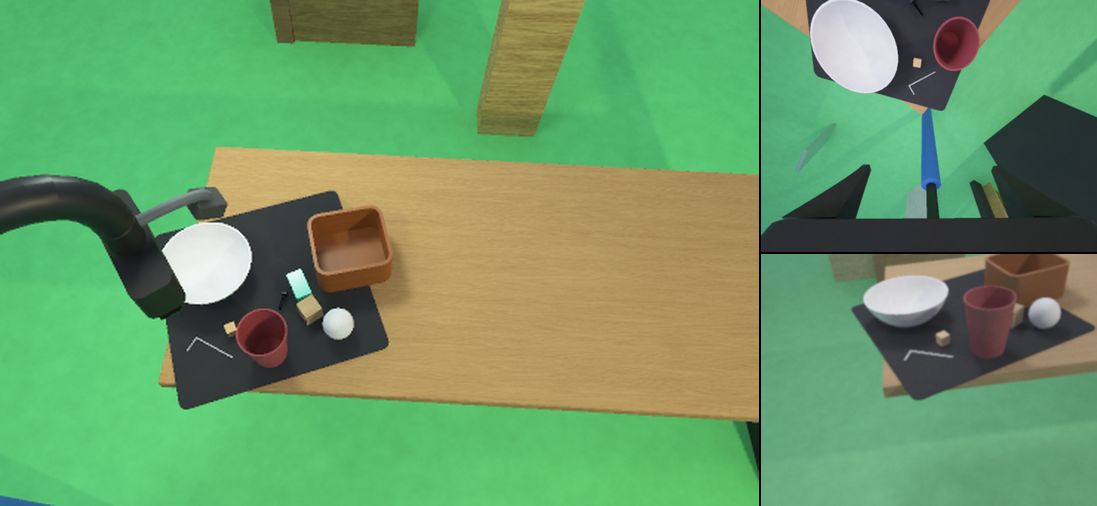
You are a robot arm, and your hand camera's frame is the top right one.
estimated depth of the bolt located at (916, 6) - 28.6 cm.
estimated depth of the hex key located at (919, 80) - 37.3 cm.
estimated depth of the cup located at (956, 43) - 32.9 cm.
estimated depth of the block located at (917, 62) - 33.5 cm.
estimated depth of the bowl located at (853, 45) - 32.3 cm.
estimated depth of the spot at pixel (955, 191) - 211.4 cm.
